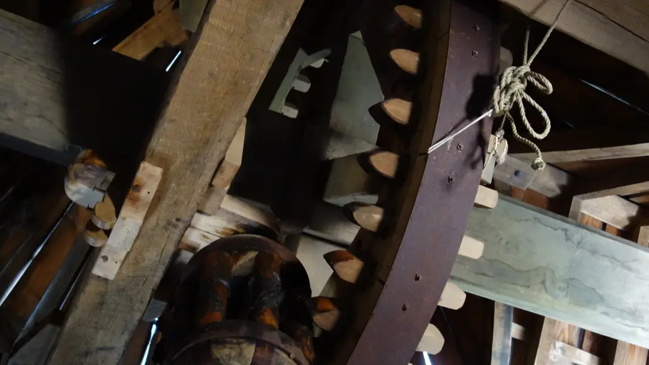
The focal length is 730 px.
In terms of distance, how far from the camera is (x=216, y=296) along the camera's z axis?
1491 millimetres

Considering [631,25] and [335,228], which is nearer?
[631,25]

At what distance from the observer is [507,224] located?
2123 mm

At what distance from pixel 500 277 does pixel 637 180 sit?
2.61ft

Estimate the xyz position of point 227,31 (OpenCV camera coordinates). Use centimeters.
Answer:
(-17, -27, 132)

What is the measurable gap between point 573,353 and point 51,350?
1966mm

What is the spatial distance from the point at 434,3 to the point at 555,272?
95 cm

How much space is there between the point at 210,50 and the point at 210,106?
11 cm

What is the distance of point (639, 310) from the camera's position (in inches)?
87.2

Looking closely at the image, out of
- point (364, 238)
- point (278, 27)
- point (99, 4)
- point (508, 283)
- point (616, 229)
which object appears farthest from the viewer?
point (99, 4)

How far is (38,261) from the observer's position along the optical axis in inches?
112

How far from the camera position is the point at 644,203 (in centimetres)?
286

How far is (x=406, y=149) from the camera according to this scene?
1.57 meters

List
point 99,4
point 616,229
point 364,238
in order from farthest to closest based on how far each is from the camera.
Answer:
point 99,4 → point 616,229 → point 364,238

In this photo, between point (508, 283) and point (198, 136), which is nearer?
point (198, 136)

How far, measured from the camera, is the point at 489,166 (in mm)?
1585

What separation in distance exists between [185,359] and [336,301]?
34 cm

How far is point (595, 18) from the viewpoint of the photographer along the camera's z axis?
55.6 inches

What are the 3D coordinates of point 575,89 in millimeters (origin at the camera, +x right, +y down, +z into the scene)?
(895, -331, 2609)

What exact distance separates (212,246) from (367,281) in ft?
1.17

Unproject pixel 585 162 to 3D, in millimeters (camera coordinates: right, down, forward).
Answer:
(965, -73, 2696)

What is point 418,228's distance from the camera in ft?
4.81
